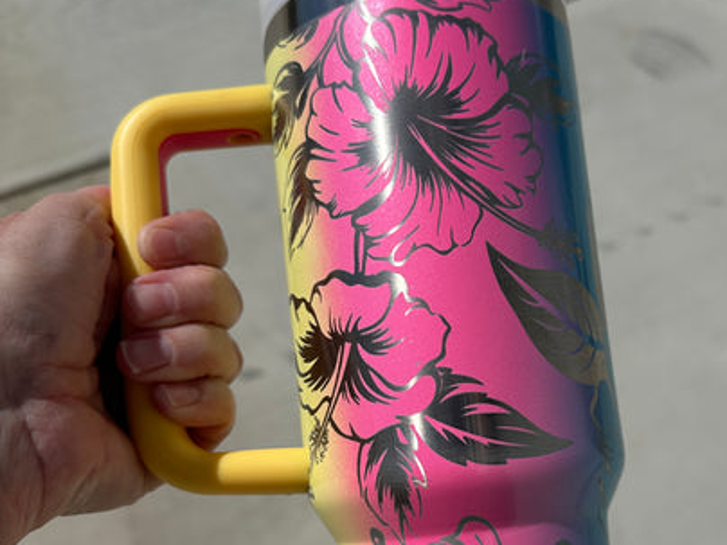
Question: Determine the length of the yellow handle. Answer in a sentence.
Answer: At its longest, the yellow handle measures roughly 115 millimeters.

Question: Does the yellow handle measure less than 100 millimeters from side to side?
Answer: Yep.

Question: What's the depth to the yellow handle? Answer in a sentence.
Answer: The estimated depth of the yellow handle from the camera is 528 millimeters.

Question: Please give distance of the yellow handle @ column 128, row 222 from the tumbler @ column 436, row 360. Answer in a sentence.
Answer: A string stretched from the yellow handle @ column 128, row 222 to the tumbler @ column 436, row 360 would measure 124 millimeters.

